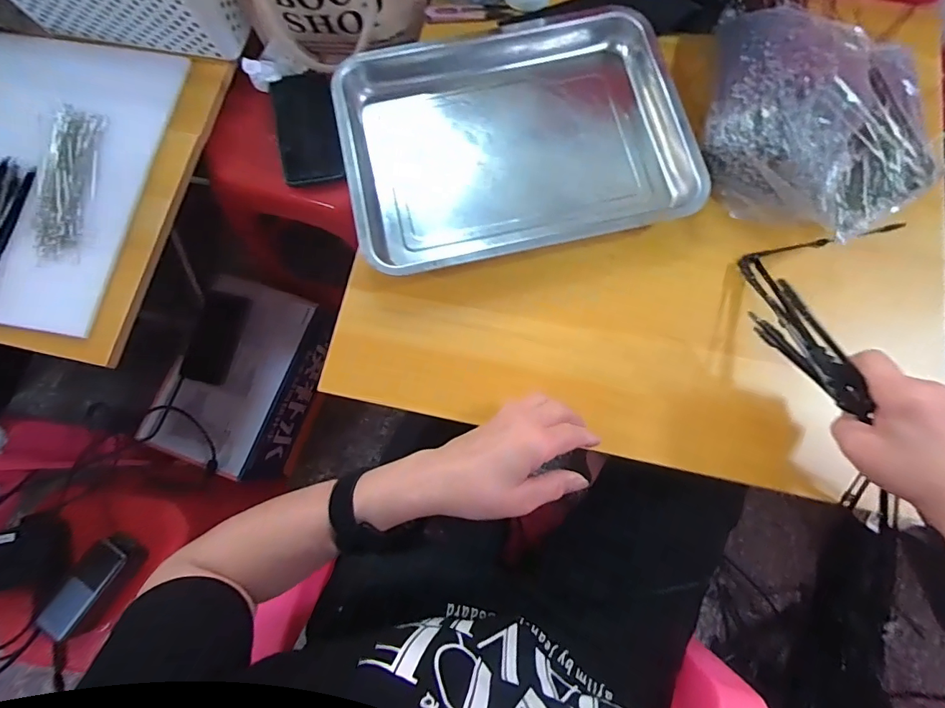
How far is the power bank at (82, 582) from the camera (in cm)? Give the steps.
Opposite edges: (123, 539), (47, 636)
Real size ≈ 16.4 cm
Size in pixels = √((123 - 47)² + (636 - 539)²) = 123 px
Focal length ≈ 460 px
Depth = focal length × real size / size in pixels = 460 × 16.4 / 123 = 61.3 cm
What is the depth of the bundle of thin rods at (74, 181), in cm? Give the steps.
Opposite edges: (79, 109), (53, 258)
Real size ≈ 17.8 cm
Size in pixels = √((79 - 53)² + (258 - 109)²) = 151 px
Depth = focal length × real size / size in pixels = 460 × 17.8 / 151 = 54.2 cm
